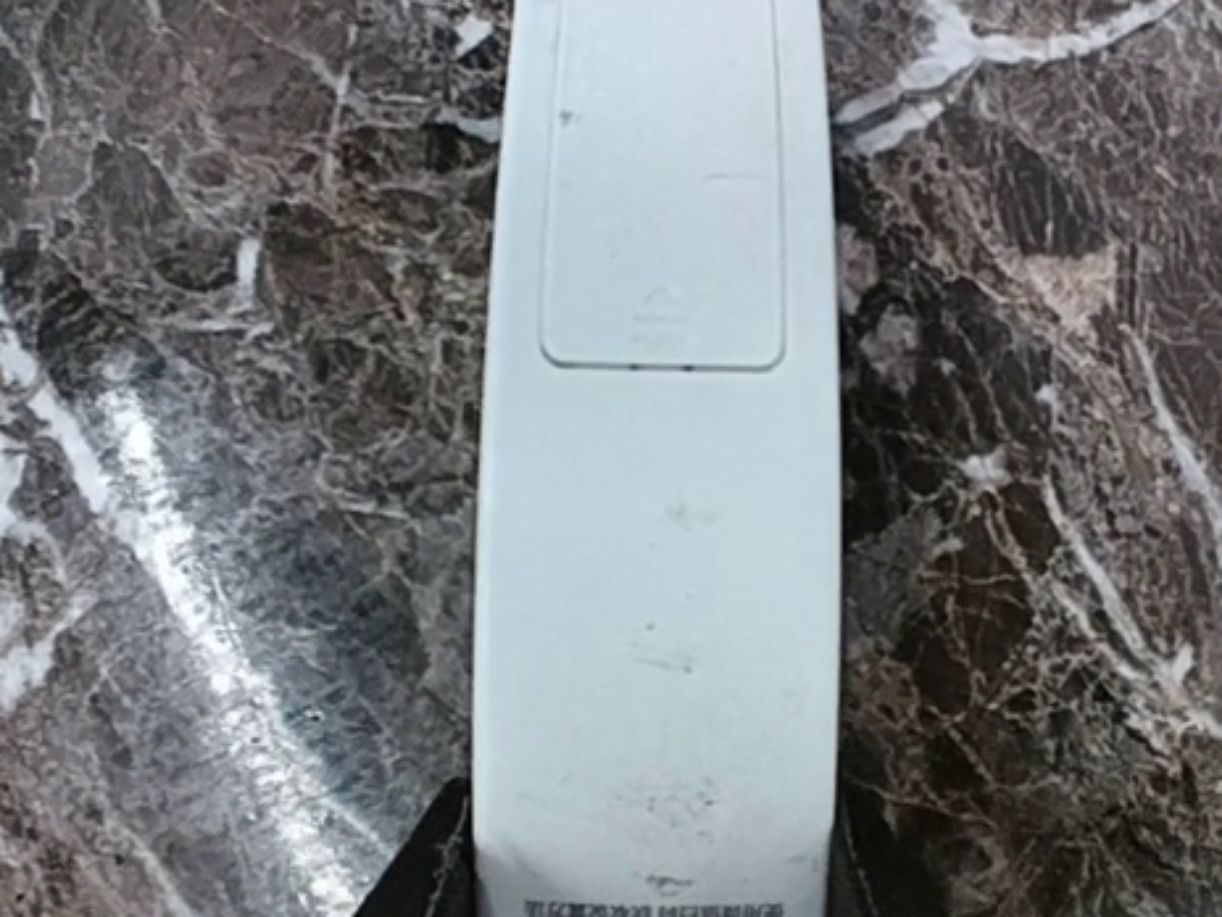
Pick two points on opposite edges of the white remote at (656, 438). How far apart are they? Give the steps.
Actual size ≈ 3.4 cm
Opposite edges: (483, 438), (838, 438)
Size in pixels = 838 - 483 = 355 px
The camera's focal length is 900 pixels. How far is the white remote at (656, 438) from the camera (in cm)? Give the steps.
Distance = focal length · actual size / size in pixels = 900 · 3.4 / 355 = 8.6 cm
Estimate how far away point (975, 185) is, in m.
0.120
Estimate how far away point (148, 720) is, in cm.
10.8
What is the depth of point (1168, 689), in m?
0.102
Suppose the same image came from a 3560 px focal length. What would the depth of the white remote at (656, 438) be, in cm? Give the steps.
Distance = focal length · actual size / size in pixels = 3560 · 3.4 / 355 = 34.1 cm
